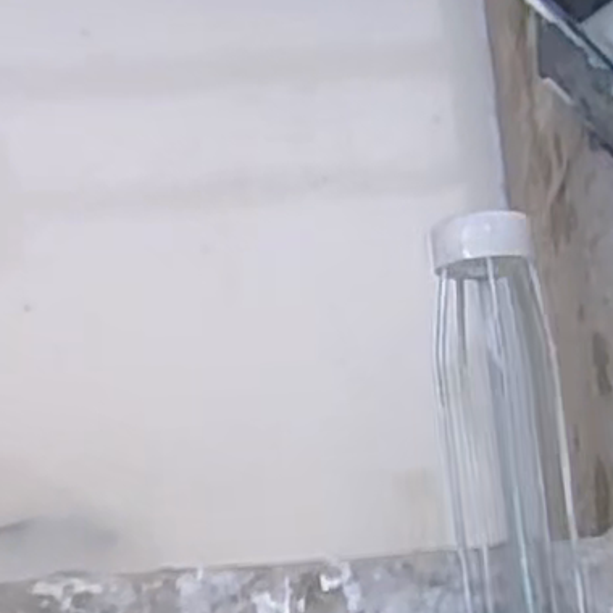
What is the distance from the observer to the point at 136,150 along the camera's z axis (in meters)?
1.42

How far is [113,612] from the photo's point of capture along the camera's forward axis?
0.39 metres

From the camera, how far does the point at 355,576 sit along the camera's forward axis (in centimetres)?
39.2

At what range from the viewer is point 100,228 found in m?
1.50

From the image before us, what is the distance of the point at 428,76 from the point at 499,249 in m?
0.95

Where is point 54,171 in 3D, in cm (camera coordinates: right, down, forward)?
(-33.0, -17.8, 146.1)

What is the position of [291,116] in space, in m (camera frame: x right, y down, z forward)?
(-0.018, -0.236, 1.359)

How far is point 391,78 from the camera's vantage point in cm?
128.5

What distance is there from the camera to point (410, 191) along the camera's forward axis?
1.41 meters

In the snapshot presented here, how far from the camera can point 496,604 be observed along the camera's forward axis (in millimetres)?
383

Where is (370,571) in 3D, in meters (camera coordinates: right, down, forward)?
(0.023, 0.095, 0.393)

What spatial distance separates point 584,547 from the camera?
1.277ft

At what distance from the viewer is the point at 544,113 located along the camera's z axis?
1.770ft
